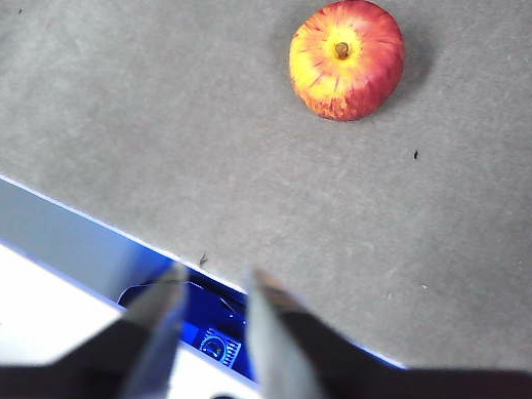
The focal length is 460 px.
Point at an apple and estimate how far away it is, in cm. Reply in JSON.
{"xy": [348, 47], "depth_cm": 28.0}
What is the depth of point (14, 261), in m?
0.378
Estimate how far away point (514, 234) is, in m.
0.278
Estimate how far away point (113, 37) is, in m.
0.414
